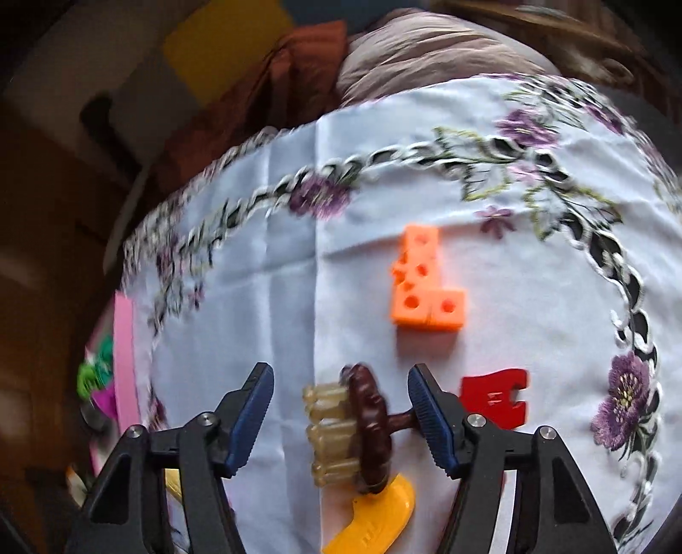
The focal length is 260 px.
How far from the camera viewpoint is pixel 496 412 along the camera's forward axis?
0.104m

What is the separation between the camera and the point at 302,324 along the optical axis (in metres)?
0.178

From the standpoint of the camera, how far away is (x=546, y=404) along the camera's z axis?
0.102 meters

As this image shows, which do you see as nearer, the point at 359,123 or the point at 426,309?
the point at 426,309

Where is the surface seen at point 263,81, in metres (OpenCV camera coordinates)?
(-0.162, -0.467, 0.399)

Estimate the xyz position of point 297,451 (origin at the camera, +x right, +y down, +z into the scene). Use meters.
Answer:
(-0.027, 0.098, 0.147)

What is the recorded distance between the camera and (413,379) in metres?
0.108

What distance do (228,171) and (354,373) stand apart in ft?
1.060

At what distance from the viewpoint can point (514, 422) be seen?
0.321ft

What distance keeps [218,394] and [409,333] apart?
154 millimetres

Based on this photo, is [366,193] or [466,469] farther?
[366,193]

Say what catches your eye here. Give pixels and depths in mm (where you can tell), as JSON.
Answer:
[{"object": "yellow toy", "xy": [375, 524]}, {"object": "brown massage brush", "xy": [366, 431], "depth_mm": 90}, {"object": "orange block", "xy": [422, 281], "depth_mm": 138}]

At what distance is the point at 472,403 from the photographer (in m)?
0.110

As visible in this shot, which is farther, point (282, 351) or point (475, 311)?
point (282, 351)

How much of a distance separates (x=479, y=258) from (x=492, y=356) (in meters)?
0.061

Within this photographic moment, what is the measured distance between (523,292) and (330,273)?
130 mm

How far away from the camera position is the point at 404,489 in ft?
0.351

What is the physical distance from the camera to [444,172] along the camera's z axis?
0.176 metres
